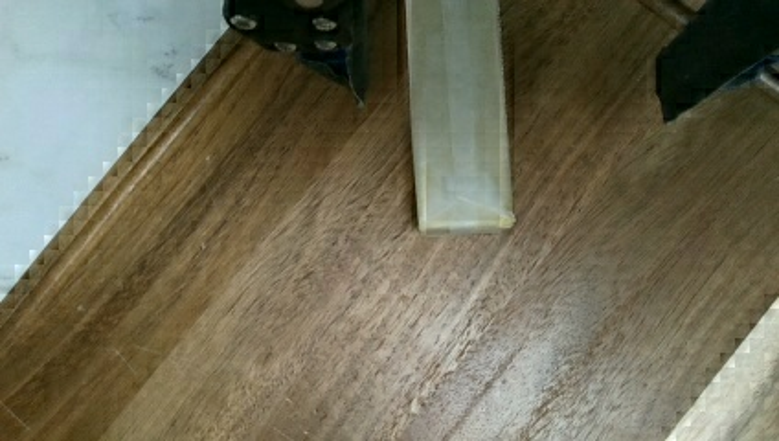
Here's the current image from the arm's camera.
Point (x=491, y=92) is 28 millimeters above the table.
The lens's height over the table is 219 millimeters.
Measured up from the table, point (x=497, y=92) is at 28 millimeters.
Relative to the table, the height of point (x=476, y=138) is 28 millimeters.
